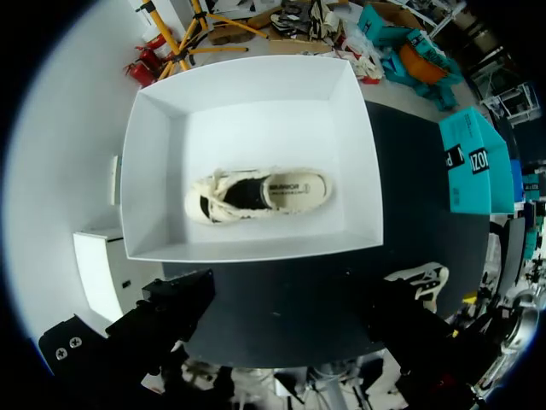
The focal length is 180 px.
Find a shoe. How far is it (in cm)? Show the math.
Position in the image: (226, 196)
Edge pixels: (255, 170), (260, 217)
Apparent size = √((260 - 255)² + (217 - 170)²) = 47 px
Physical size ≈ 6.8 cm
Distance from the camera = focal length · physical size / apparent size = 180 · 6.8 / 47 = 26.0 cm
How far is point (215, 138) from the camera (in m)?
0.339
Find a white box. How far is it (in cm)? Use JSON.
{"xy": [283, 111], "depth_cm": 33.9}
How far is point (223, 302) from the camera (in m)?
0.343
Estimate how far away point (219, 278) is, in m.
0.342
